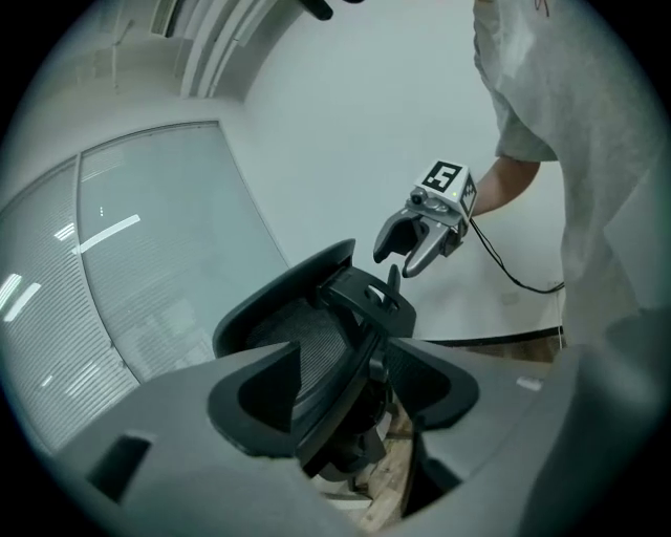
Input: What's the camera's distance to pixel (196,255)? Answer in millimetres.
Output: 714 mm
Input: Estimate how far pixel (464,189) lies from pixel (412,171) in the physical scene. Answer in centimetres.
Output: 61 cm
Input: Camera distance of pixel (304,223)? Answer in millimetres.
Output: 1082 mm
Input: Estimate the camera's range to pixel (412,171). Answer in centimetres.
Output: 64 cm
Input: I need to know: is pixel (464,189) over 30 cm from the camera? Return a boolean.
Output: false
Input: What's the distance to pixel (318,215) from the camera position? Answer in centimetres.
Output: 100 cm
